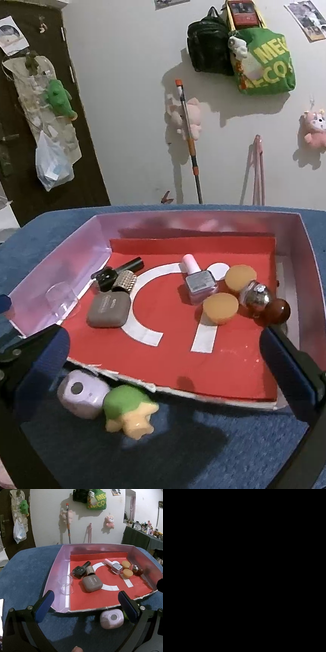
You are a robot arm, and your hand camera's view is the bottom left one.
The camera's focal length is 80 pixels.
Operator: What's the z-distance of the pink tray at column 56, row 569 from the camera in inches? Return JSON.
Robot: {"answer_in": 7.9}
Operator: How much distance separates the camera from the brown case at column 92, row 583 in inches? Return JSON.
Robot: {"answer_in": 7.8}
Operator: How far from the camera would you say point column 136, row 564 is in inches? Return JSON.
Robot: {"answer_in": 10.5}
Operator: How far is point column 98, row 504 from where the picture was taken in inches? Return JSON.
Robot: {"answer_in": 33.1}
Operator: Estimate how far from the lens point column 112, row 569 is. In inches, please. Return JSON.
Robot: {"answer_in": 10.0}
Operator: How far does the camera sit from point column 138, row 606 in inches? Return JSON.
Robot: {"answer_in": 2.4}
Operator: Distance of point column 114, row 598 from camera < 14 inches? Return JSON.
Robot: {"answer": true}
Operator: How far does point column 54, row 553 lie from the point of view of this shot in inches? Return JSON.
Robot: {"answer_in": 14.5}
